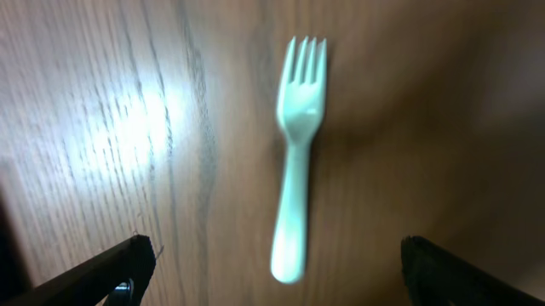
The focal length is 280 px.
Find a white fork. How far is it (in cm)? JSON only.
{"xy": [301, 90], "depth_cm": 16.1}
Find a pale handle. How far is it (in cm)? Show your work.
Position in the image: (288, 256)
Edges: (277, 213), (305, 215)
Apparent size = √((305 − 277)² + (215 − 213)²) = 28 px
Real size ≈ 1.9 cm
Depth = focal length × real size / apparent size = 280 × 1.9 / 28 = 19.0 cm
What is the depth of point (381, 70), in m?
0.163
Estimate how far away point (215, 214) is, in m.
0.190
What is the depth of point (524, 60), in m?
0.161
